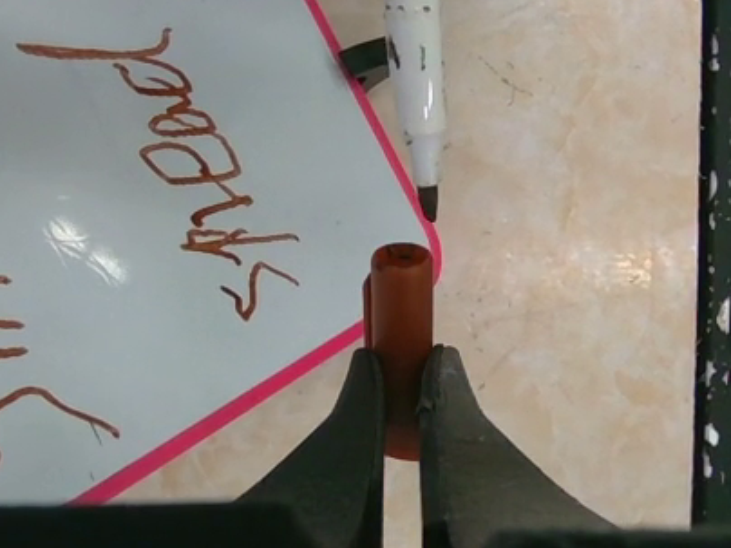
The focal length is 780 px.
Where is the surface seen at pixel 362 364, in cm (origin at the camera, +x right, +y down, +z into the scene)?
(0.0, 1.5, 13.3)

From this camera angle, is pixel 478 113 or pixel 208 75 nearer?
pixel 208 75

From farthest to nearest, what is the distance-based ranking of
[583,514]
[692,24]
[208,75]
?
[692,24] → [208,75] → [583,514]

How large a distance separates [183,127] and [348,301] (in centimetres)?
9.4

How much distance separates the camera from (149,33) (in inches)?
11.86

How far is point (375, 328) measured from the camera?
139mm

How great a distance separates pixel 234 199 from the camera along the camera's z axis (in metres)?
0.304

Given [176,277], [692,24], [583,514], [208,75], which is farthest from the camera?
[692,24]

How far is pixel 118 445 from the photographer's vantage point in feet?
0.822

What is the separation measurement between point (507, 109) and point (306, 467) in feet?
1.045

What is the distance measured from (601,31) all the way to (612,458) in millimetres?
214

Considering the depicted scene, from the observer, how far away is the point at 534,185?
1.259 ft

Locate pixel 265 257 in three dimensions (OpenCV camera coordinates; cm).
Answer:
(-3.8, -0.6, 30.4)

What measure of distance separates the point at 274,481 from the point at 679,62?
352 mm

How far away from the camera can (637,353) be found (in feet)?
1.268

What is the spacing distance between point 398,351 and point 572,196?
0.884 feet

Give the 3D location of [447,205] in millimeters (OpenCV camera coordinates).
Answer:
(41, -34, 388)

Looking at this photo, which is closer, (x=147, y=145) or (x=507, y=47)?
(x=147, y=145)

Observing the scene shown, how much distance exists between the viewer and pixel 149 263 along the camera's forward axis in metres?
0.275

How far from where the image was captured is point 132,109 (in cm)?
28.9

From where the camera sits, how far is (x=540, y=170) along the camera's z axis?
383mm

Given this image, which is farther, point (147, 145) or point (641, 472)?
point (641, 472)

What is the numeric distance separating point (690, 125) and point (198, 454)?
299mm
